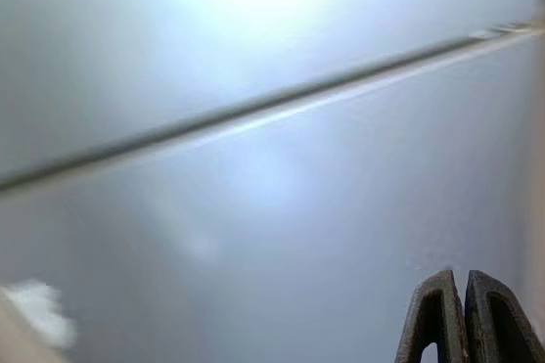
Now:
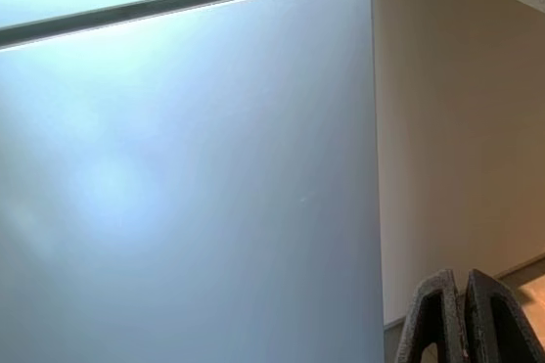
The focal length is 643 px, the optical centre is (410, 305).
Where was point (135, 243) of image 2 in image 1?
[292, 297]
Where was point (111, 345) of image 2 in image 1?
out of view
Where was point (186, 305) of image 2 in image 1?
[335, 348]
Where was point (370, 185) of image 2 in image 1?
[524, 232]
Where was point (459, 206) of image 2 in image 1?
out of view
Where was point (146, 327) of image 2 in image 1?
out of view
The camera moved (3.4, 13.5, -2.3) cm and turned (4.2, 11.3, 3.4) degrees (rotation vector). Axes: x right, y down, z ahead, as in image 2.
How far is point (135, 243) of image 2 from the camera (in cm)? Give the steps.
In image 1: (292, 297)
Lens distortion: small
Without the rotation = (292, 297) rotated by (-4.2, -11.3, -3.4) degrees = (155, 357)
Disparity in y = 357 − 243 = 114 px
Pixels from centre = 357 − 305 = 52 px
Depth = (focal length × move down − pixels from centre × move ahead) / disparity = (643 × 13.5 − 52 × (-2.3)) / 114 = (8680.5 − (-119.6)) / 114 = 8800.1 / 114 = 77.2 cm
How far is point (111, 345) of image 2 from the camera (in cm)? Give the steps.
In image 1: out of view, so can't triangulate
Estimated depth ≈ 84.6 cm
